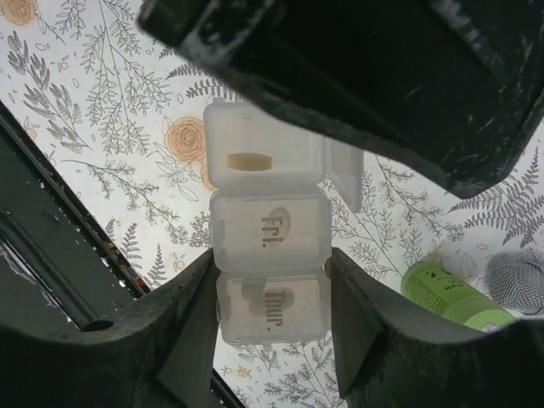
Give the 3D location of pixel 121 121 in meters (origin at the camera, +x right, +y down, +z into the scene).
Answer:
(-0.132, -0.072, 0.332)

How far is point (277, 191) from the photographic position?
123 mm

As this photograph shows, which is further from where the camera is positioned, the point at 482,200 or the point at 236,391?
the point at 236,391

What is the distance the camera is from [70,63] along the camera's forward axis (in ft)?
1.056

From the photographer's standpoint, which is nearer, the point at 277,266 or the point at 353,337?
the point at 353,337

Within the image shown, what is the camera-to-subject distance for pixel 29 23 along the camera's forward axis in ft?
1.035

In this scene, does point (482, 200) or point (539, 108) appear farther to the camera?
point (482, 200)

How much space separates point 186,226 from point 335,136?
0.302m

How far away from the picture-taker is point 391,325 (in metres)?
0.071

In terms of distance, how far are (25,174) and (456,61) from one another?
37.1 cm

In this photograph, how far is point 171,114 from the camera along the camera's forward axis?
0.332 meters

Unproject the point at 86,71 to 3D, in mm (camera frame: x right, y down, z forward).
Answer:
(-160, -114, 323)

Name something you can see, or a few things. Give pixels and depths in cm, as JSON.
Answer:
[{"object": "pill box", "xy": [270, 227], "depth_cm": 12.1}, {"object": "mat", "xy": [77, 108], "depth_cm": 32.8}]

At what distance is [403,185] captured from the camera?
0.351 meters

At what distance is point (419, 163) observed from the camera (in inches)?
3.02

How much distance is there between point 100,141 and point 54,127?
0.134 feet

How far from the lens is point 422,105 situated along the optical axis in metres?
0.065

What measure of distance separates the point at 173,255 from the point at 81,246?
0.084 meters
